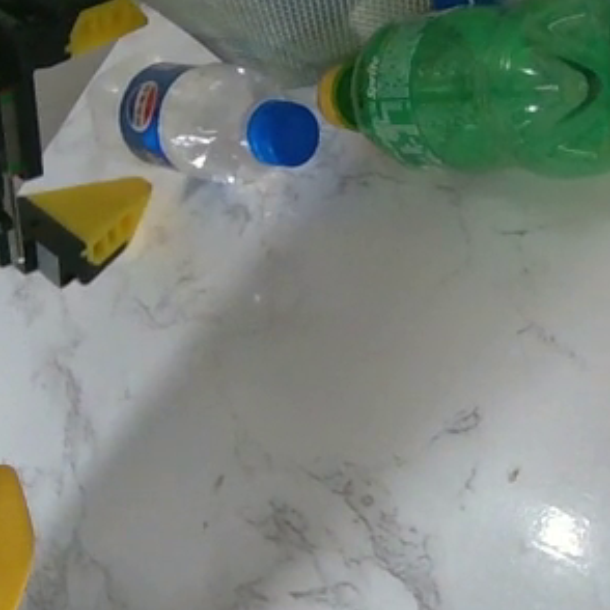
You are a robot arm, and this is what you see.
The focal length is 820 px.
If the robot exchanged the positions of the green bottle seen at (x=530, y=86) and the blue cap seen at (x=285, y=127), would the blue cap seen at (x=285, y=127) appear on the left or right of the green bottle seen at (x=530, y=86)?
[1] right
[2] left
1

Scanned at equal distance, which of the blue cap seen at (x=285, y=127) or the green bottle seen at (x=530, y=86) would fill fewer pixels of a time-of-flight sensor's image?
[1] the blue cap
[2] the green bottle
1

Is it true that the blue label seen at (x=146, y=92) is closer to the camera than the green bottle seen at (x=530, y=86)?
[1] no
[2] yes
1

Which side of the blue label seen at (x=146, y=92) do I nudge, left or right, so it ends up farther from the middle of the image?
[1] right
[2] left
1

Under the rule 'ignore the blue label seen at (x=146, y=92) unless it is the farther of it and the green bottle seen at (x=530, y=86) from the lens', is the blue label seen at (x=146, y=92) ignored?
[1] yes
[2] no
2

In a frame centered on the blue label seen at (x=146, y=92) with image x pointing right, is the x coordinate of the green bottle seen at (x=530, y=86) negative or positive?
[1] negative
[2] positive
2

